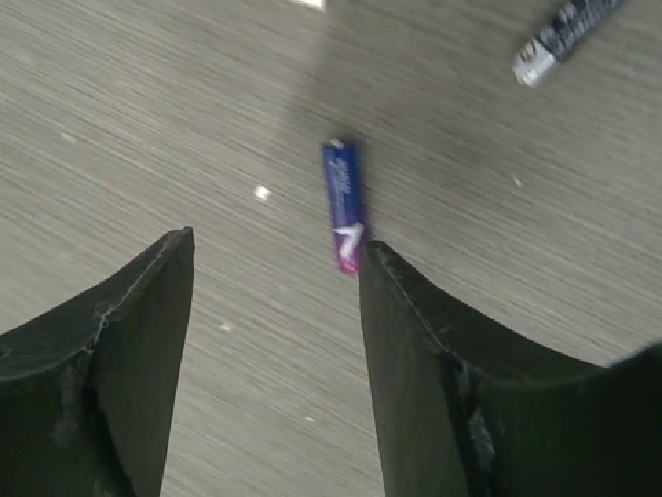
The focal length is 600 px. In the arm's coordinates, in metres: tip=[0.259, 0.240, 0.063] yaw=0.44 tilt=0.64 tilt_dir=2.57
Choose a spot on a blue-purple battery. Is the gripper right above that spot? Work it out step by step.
Blue-purple battery: pixel (340, 152)
Going straight down, the gripper lands at: (327, 190)
Error right in the image ≈ 0.004 m
Error up in the image ≈ 0.014 m
Image right, in the arm's axes = (cos(yaw), sin(yaw)) = (cos(0.44), sin(0.44)) = (0.905, 0.426)
Image up, in the arm's axes = (-sin(yaw), cos(yaw)) = (-0.426, 0.905)
Move = error right · image right + error up · image up = 0.004 · (0.905, 0.426) + 0.014 · (-0.426, 0.905) = (-0.002, 0.014) m
Goal = tip + move = (0.259, 0.240) + (-0.002, 0.014) = (0.257, 0.254) m
Length of the move = √((-0.002)² + 0.014²) = 0.014 m
Lined up (within 0.02 m)? 0.014 < 0.02, so yes
